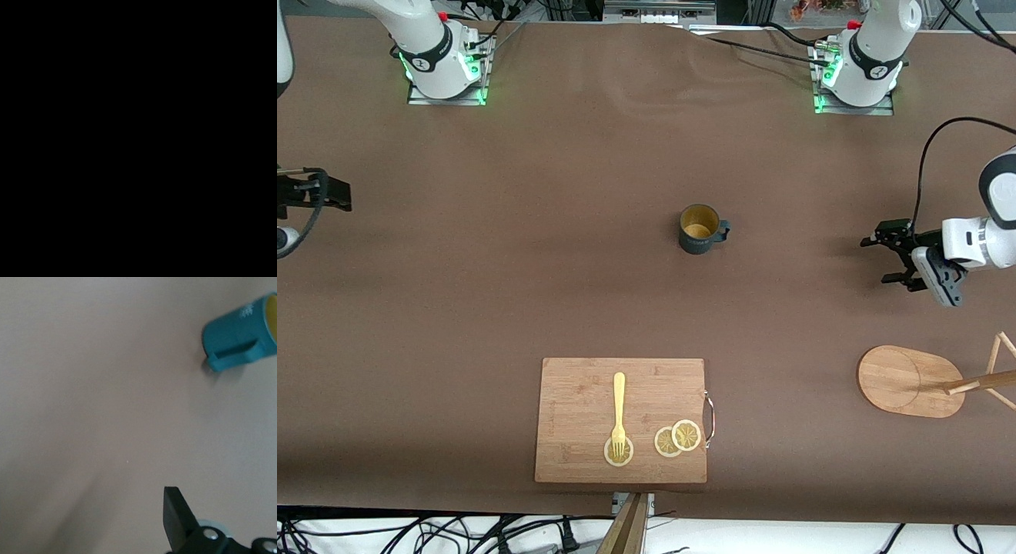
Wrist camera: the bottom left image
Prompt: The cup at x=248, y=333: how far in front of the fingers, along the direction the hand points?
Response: 194 mm

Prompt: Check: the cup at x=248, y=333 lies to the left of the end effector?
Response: no

